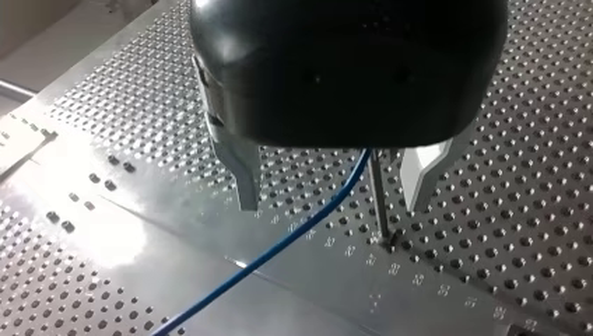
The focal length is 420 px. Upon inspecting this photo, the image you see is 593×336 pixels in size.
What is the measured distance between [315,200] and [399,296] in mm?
121

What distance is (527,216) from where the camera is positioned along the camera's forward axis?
0.35 m

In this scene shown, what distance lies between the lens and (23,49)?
8.291 feet

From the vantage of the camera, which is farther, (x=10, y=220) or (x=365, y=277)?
(x=10, y=220)

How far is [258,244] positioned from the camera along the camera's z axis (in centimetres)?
38.7

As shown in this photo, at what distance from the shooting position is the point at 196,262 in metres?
0.39

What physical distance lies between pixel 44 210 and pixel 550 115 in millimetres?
542

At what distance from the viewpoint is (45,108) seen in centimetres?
62.6

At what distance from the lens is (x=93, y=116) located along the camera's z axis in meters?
0.58

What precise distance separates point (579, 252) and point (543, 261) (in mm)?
27

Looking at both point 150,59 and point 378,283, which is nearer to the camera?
point 378,283

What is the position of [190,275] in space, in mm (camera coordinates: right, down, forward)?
(-99, 84, 381)

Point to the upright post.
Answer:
(378, 203)

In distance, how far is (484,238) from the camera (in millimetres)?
343

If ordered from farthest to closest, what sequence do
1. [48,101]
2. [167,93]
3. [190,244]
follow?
1. [48,101]
2. [167,93]
3. [190,244]

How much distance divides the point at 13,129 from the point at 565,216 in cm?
68.5

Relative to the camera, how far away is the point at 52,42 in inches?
98.30

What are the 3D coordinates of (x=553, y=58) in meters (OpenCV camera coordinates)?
(0.272, -0.133, 0.460)
